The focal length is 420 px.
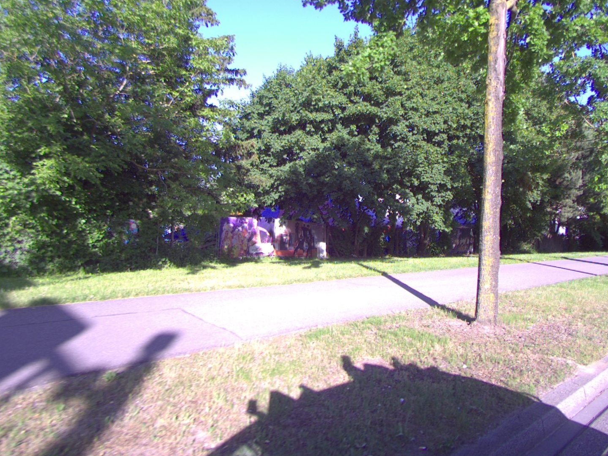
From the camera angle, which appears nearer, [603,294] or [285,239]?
[603,294]

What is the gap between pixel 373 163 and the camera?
63.8 ft

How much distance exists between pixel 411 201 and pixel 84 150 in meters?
13.6

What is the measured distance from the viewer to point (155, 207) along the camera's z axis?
570 inches

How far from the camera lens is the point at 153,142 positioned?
14648 millimetres

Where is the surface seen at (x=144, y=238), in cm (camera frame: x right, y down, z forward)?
(-544, 36, 1416)

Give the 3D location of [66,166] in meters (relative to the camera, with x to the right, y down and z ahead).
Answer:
(-6.51, -1.62, 11.31)

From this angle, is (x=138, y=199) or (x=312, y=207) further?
(x=312, y=207)

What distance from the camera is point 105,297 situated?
22.1 ft

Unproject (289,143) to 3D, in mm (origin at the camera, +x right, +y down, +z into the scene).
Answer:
(-659, -3577, 18395)

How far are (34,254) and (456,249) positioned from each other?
88.9 feet

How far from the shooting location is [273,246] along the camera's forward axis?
20.2 metres

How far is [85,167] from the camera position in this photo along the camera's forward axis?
10802 millimetres

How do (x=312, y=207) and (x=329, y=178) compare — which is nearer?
(x=329, y=178)

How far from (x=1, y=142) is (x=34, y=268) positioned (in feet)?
11.5

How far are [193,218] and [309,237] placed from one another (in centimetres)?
719

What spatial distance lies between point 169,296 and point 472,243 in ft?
93.7

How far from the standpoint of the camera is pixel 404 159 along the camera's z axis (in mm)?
19097

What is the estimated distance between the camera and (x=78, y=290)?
699 cm

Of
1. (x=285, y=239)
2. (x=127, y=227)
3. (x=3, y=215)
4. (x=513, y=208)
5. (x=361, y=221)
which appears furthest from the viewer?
(x=513, y=208)

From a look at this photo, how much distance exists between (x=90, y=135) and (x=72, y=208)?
94.0 inches

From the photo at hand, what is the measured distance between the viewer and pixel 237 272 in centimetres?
1076

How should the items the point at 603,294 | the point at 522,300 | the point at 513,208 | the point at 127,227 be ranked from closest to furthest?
the point at 522,300 → the point at 603,294 → the point at 127,227 → the point at 513,208
